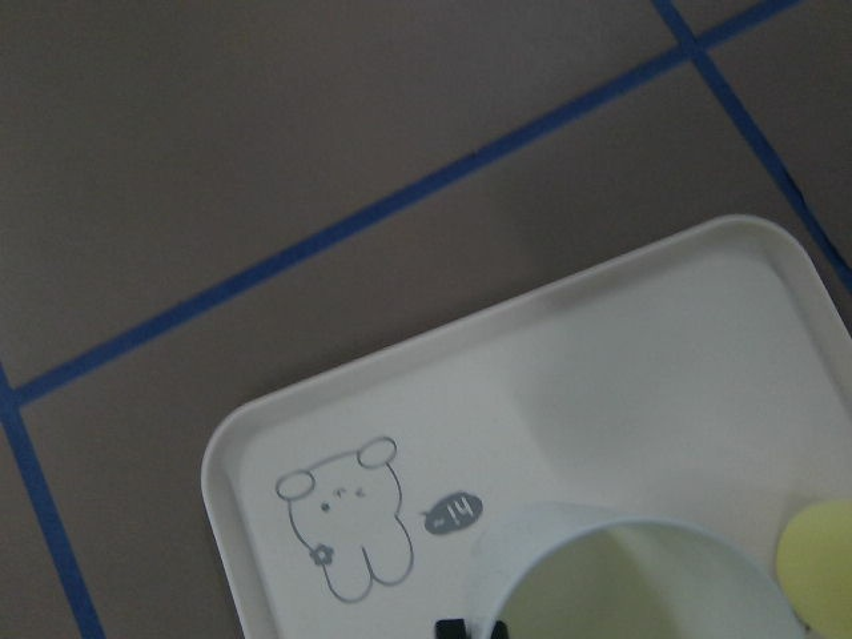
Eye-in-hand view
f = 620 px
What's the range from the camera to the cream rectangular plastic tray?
The cream rectangular plastic tray sits about 11.8 in away.
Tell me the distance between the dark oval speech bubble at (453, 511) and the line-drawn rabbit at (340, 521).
Roughly 2.1 in.
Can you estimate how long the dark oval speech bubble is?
I'd guess 1.1 in.
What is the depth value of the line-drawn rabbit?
Approximately 11.4 in.
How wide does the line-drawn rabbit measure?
1.9 in wide.
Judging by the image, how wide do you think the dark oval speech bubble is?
I'd put it at 0.6 in.
